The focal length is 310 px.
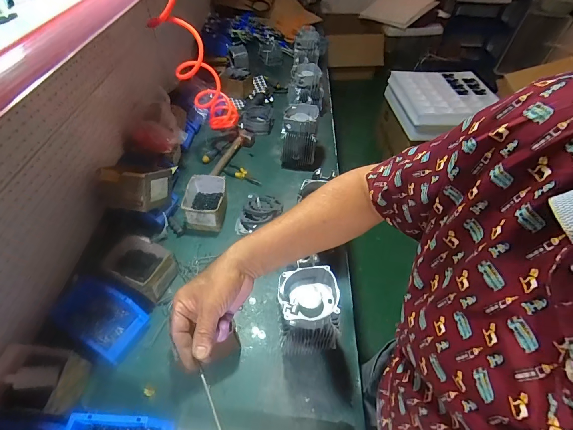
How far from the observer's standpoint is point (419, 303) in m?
0.308

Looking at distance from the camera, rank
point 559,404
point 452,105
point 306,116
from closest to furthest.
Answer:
point 559,404
point 306,116
point 452,105

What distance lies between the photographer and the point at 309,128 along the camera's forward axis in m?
1.026

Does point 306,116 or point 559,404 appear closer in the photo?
point 559,404

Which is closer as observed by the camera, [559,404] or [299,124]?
[559,404]

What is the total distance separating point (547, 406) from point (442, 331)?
0.270 ft

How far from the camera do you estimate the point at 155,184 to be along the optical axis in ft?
2.773

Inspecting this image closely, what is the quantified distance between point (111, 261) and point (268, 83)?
121.5cm

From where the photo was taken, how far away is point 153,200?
0.838 meters

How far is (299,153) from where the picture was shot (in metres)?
1.103

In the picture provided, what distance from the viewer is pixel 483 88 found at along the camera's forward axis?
6.064 feet

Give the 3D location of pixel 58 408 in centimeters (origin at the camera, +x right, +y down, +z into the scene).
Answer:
(-43.9, 37.0, 59.4)

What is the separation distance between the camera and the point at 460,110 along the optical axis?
5.557ft

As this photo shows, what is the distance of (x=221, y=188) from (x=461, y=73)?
180.1cm

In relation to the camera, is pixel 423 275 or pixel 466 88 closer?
pixel 423 275

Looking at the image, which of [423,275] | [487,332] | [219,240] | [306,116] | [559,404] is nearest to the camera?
[559,404]

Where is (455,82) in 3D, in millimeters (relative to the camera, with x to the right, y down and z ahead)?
(1033, -817, 1887)

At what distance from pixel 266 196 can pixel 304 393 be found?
588 mm

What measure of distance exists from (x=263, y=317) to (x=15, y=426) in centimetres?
52.7

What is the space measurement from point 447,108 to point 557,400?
1839 mm

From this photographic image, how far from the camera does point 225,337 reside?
1.375 ft

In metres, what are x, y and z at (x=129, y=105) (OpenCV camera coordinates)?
(-0.525, -0.363, 0.996)

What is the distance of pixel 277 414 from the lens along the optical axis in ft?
2.133
